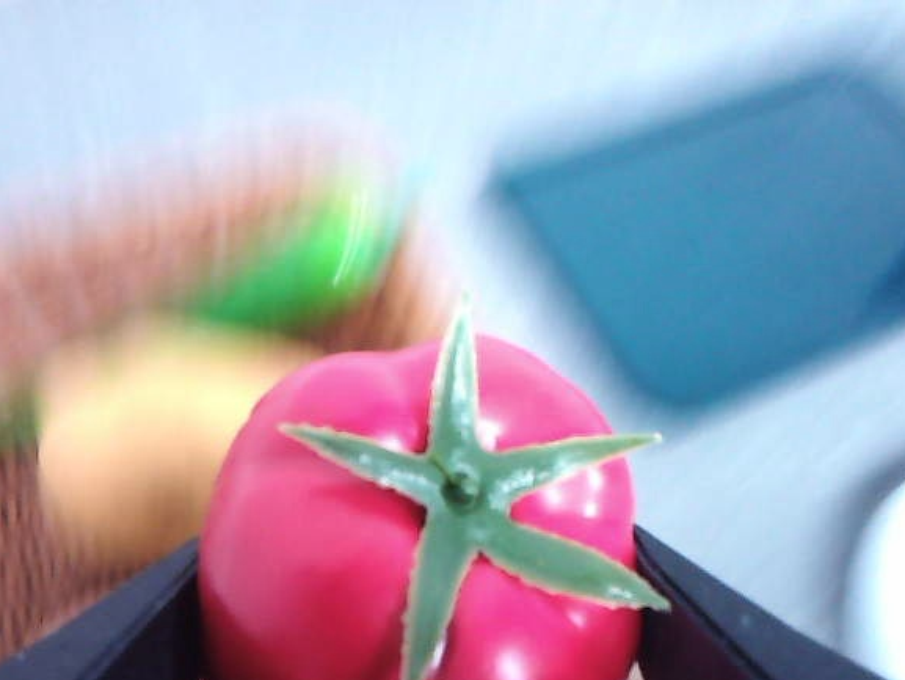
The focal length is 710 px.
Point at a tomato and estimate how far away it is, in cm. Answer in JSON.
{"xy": [311, 566], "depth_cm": 10.1}
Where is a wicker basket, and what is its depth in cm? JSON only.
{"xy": [50, 275], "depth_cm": 27.2}
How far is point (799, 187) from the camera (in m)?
0.390
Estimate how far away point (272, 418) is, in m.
0.121
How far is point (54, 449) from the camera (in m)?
0.224
